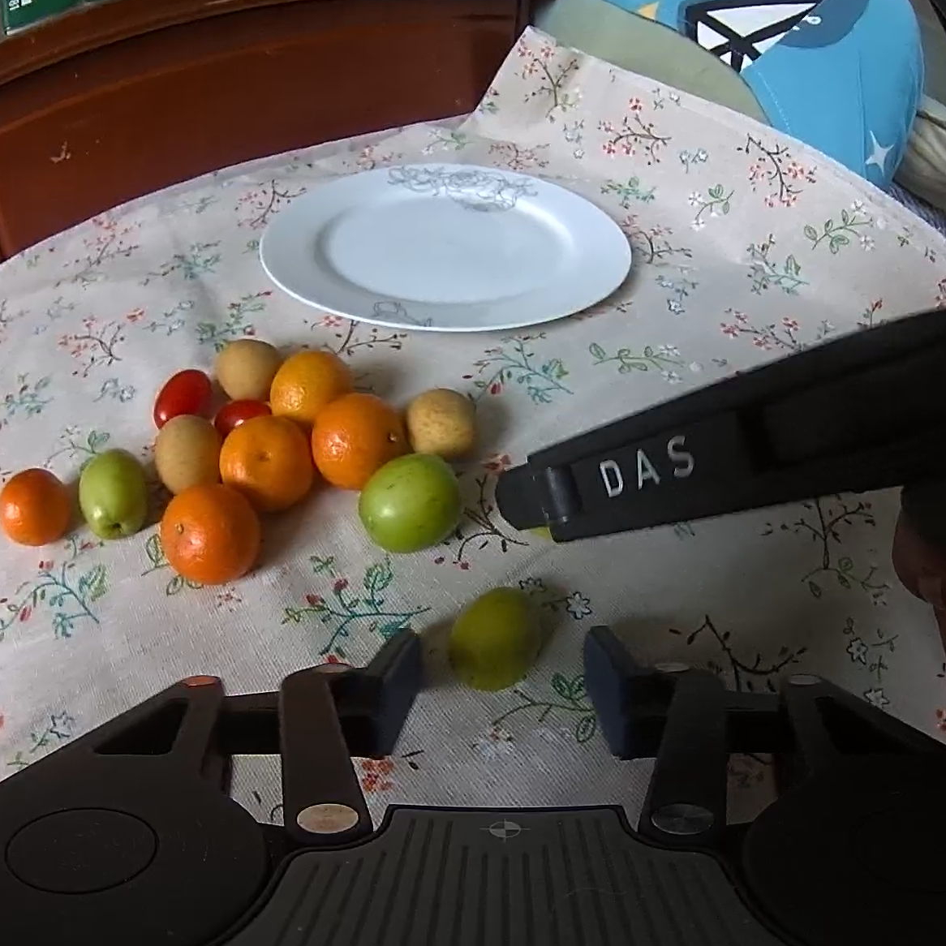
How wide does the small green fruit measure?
2.8 centimeters
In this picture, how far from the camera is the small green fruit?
15.4 centimeters
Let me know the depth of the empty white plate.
31.1 centimeters
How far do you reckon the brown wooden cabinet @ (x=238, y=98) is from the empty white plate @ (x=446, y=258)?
21.8 centimeters
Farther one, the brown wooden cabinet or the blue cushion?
the brown wooden cabinet
